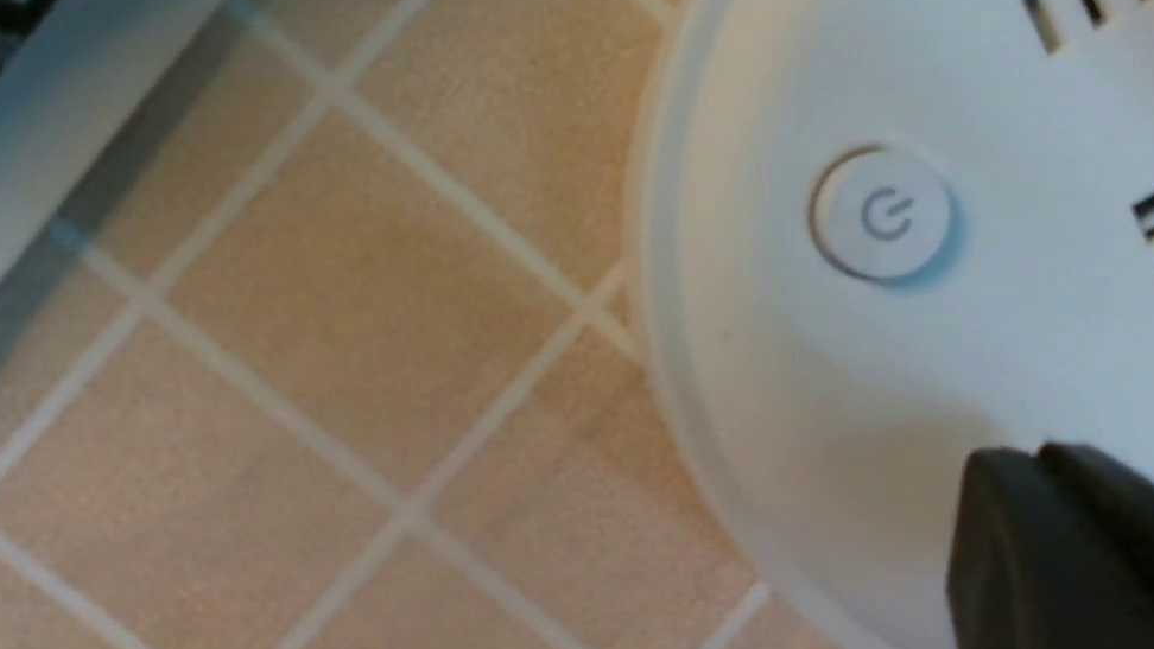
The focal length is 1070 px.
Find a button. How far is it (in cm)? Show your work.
Position in the image: (881, 218)
Edge pixels: (813, 207), (951, 222)
Size in the image = sqrt((951 - 813)^2 + (222 - 207)^2) = 139 px
Actual size ≈ 1.6 cm
Depth = focal length * actual size / size in the image = 1070 * 1.6 / 139 = 12.3 cm
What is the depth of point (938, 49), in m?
0.12
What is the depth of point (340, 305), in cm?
14.4
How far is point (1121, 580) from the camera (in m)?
0.09
